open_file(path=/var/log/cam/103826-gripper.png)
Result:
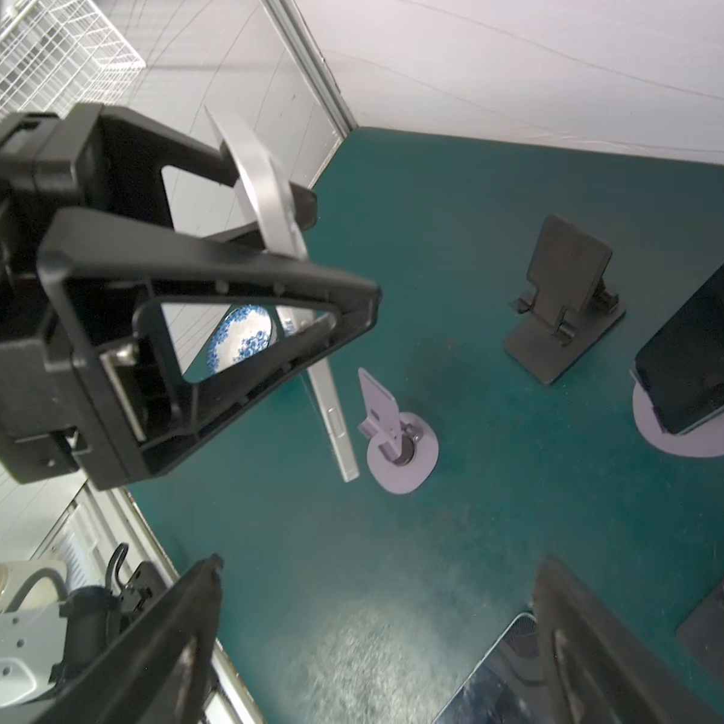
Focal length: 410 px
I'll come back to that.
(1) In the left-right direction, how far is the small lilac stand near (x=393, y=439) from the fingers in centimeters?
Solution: 2 cm to the right
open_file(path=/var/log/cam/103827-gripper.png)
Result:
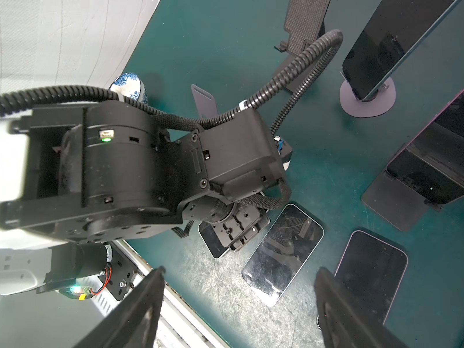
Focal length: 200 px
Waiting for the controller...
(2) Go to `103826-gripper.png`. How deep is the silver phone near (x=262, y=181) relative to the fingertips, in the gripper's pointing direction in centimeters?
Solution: 4 cm
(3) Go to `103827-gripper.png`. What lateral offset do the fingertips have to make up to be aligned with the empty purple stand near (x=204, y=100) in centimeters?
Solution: 5 cm to the left
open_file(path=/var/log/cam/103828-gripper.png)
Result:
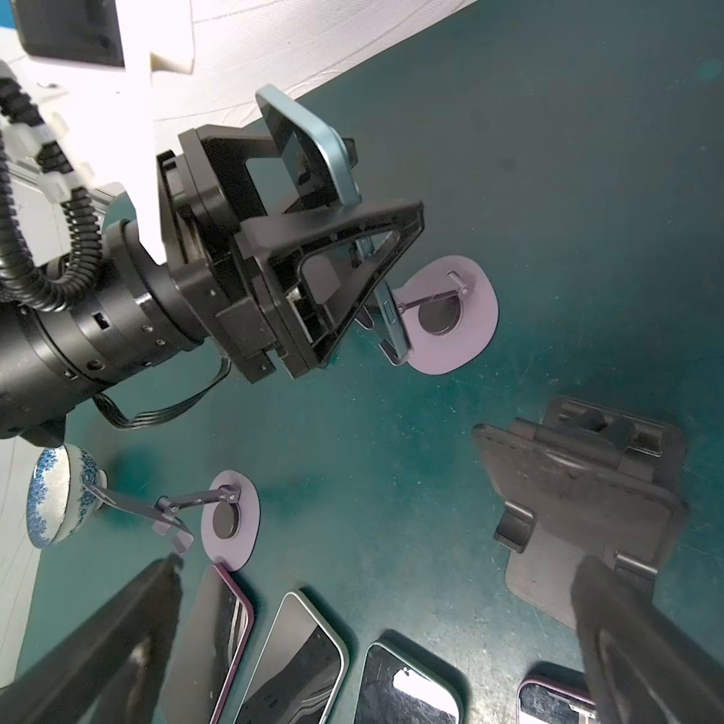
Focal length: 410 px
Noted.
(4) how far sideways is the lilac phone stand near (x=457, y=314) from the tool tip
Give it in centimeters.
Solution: 6 cm to the right
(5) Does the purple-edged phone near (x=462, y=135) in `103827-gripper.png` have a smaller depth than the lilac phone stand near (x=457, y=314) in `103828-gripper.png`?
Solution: yes
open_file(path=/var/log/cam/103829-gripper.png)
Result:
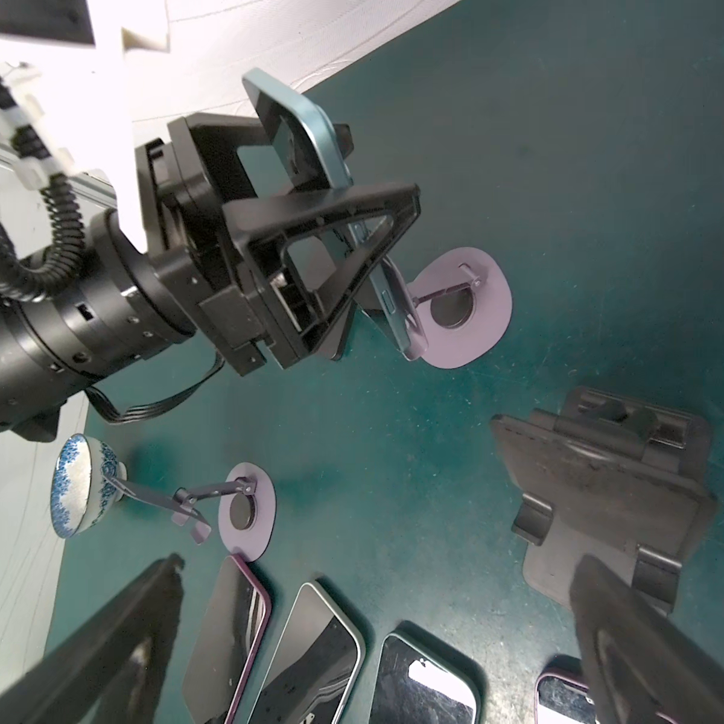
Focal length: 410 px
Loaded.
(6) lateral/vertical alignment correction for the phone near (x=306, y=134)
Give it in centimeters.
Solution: 2 cm to the left; 9 cm up
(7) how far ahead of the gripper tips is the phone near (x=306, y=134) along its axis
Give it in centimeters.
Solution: 10 cm
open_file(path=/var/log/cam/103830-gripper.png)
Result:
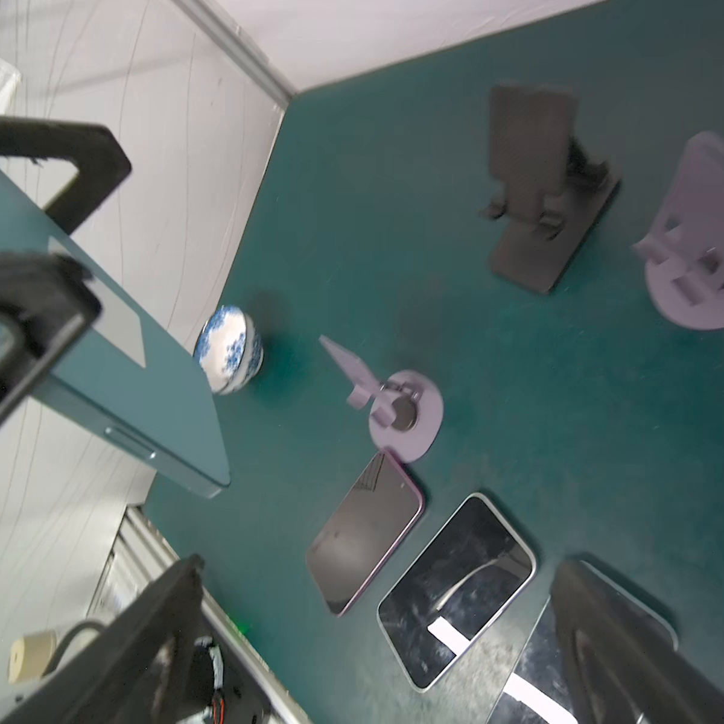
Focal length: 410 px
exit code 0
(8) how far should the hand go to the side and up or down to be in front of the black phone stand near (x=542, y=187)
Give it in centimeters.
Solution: 13 cm to the right; 5 cm up
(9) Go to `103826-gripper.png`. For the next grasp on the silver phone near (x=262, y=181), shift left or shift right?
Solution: left
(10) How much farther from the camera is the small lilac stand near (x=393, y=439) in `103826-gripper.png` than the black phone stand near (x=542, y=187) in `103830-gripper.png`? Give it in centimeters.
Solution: 10 cm
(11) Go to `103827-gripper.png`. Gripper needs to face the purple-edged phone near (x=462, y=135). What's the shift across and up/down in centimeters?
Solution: 21 cm to the right; 3 cm up
